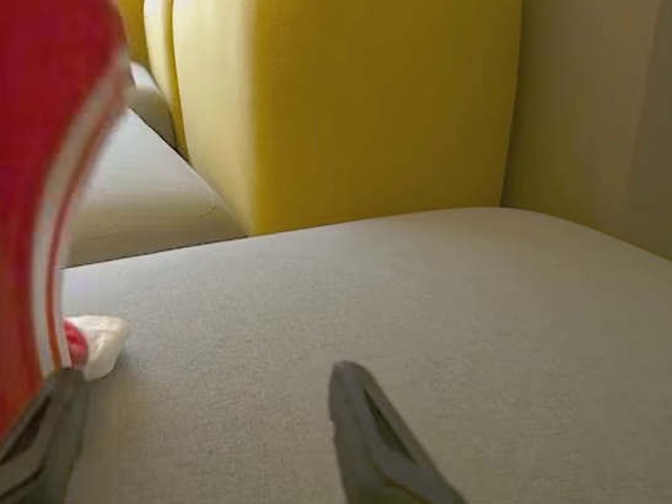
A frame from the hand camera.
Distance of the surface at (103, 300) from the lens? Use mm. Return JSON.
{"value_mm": 444}
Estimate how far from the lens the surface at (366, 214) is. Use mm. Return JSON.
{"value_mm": 781}
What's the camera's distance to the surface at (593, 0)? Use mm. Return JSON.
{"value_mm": 686}
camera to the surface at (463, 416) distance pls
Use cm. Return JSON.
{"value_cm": 33.2}
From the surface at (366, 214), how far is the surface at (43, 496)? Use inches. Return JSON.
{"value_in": 28.2}
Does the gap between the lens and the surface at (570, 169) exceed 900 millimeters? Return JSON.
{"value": false}
